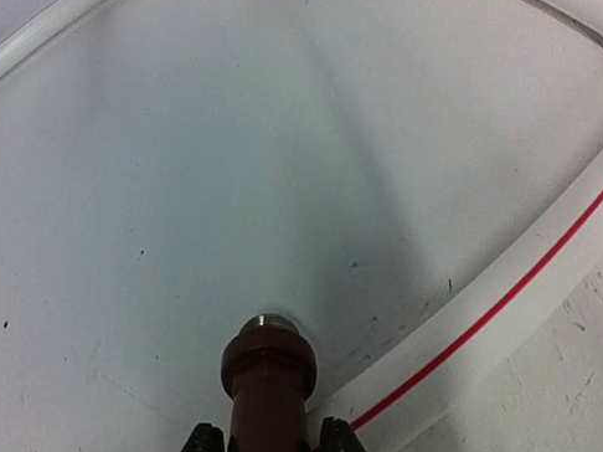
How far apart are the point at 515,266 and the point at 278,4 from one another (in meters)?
0.216

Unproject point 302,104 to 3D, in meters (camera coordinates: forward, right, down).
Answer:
(0.201, 0.001, -0.058)

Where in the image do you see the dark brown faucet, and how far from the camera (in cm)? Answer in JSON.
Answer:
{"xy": [269, 406], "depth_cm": 8.8}

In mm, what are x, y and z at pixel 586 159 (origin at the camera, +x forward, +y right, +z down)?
(156, 124, -28)

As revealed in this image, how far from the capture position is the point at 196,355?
15.0cm

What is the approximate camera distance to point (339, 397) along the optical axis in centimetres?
12.9

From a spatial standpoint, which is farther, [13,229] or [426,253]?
[13,229]

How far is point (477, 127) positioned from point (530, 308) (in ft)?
0.276

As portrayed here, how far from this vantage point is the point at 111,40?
283 millimetres

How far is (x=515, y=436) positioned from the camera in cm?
11.4

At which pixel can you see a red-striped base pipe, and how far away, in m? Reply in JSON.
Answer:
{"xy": [527, 276], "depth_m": 0.134}

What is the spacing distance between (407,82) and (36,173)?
0.217 m

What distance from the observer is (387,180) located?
0.560ft

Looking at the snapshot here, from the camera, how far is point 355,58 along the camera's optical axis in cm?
21.1

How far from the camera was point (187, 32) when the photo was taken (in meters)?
0.259

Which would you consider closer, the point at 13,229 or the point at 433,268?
the point at 433,268

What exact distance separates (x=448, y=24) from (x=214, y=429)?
0.227 meters

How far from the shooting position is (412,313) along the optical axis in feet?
0.467

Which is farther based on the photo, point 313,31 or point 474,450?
point 313,31
